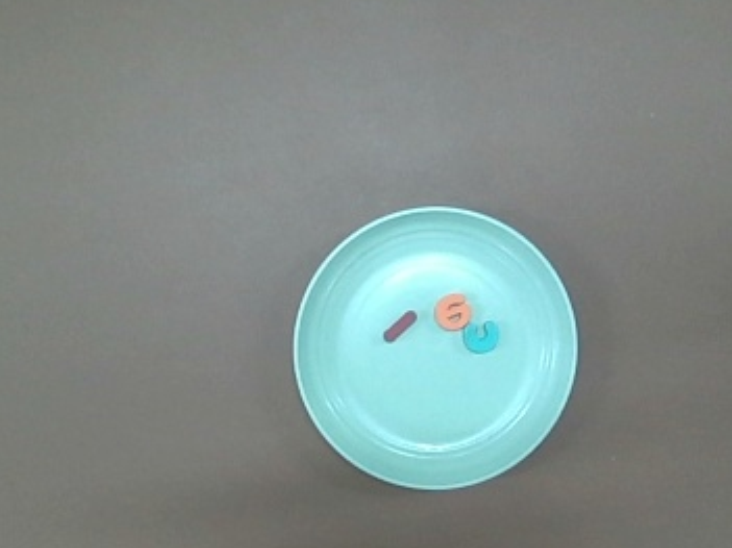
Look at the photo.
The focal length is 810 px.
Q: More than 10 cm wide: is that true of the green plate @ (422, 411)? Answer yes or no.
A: yes
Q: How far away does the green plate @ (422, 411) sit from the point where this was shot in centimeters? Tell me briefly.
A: 58.3 cm, roughly.
